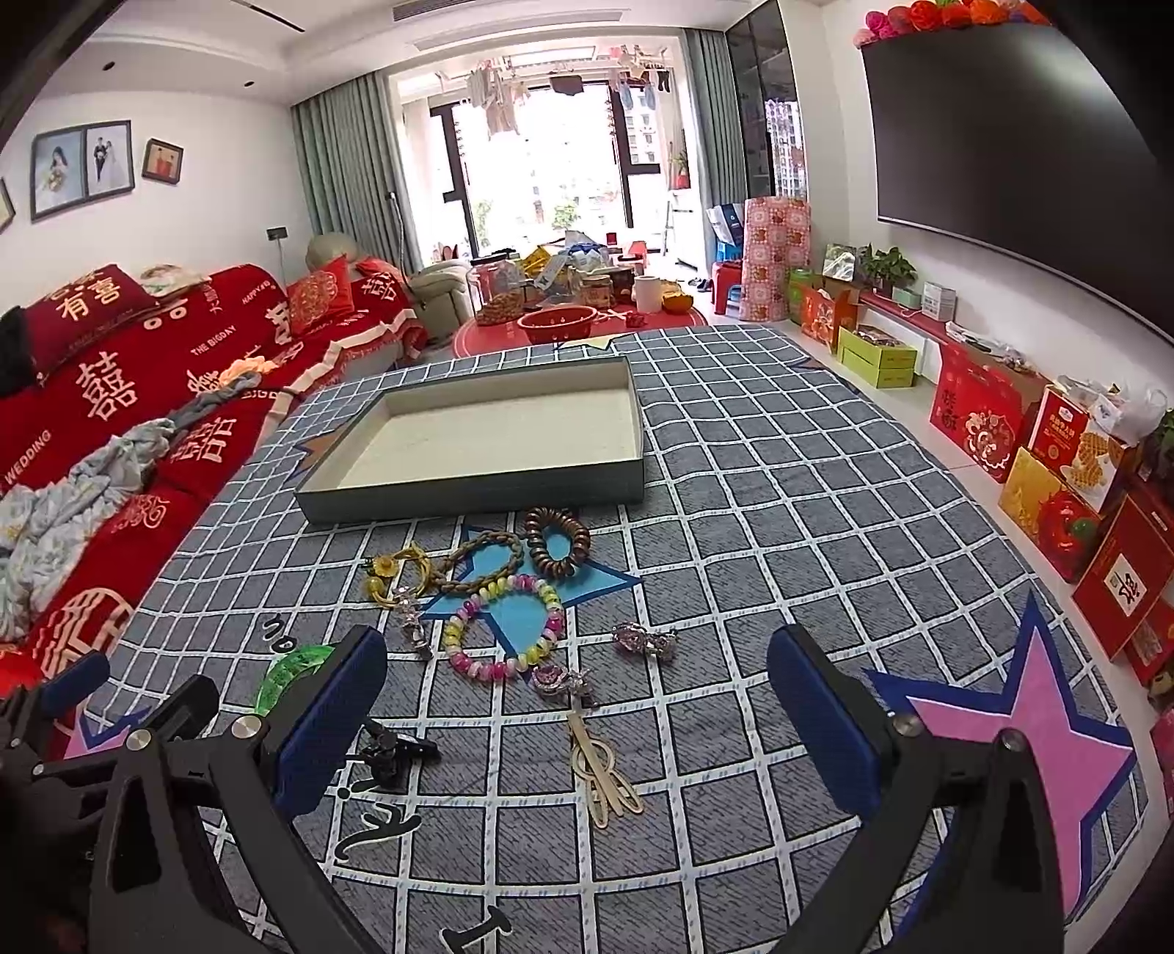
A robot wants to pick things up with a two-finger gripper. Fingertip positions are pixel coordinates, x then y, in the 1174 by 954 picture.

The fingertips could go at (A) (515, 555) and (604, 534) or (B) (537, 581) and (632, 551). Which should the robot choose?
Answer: A

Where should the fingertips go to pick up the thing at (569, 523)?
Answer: [[514, 561], [604, 531]]

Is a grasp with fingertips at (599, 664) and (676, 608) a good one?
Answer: Yes

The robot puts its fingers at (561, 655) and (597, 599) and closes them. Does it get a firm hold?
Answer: No

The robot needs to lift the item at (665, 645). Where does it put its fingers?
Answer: [[627, 674], [653, 612]]

